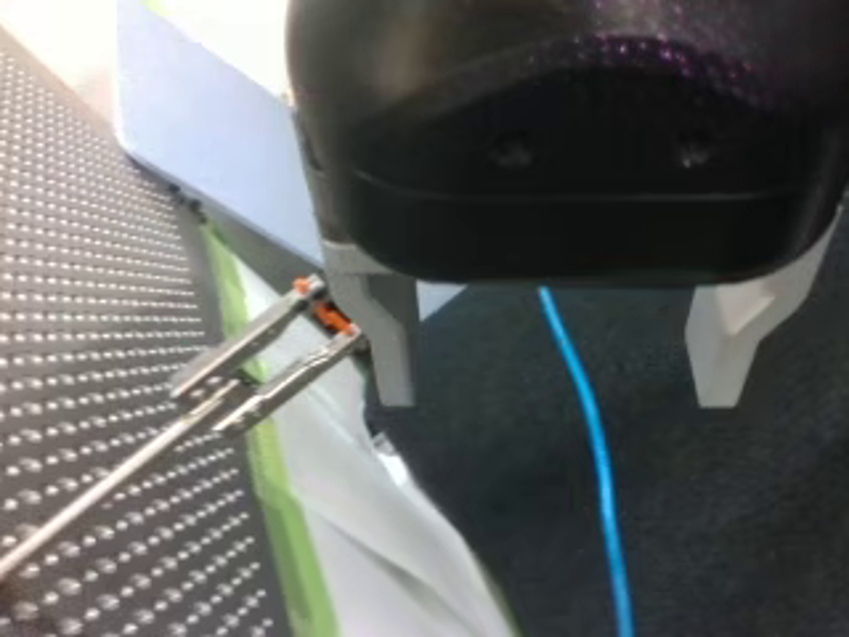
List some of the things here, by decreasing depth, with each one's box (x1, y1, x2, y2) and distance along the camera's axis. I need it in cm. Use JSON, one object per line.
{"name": "light blue panel", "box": [114, 0, 459, 316], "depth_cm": 95.5}
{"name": "green tape", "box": [204, 228, 337, 637], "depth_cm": 49.9}

